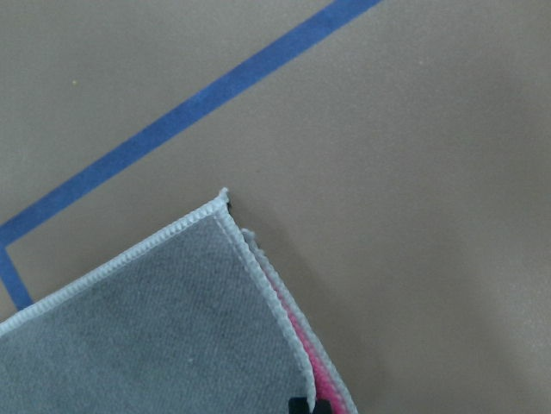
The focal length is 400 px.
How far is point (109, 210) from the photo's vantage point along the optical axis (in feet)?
0.58

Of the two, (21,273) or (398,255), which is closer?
(398,255)

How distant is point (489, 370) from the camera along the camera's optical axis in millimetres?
155

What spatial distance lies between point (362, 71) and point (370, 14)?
2.2 cm

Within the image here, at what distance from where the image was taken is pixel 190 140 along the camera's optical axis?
0.17 metres

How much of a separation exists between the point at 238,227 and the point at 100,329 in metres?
0.08

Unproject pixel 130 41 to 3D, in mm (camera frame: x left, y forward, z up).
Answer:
(63, 171, 70)

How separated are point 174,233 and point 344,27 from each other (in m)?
0.11

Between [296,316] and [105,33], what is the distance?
0.15 m

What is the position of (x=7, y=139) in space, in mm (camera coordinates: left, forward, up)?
(126, 185, 31)

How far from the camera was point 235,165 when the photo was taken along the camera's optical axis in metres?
0.17

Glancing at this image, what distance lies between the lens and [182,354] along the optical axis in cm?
17.2

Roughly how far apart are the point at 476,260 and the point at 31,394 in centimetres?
20.8

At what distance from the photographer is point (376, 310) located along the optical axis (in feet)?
0.53

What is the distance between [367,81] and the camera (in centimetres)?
15.5

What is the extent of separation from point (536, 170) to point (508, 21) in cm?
5.5

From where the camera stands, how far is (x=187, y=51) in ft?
0.55

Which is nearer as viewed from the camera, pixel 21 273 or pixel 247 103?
pixel 247 103

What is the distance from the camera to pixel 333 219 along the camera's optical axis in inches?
6.34

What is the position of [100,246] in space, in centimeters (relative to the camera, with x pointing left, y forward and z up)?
(8.0, 18.0, -1.8)
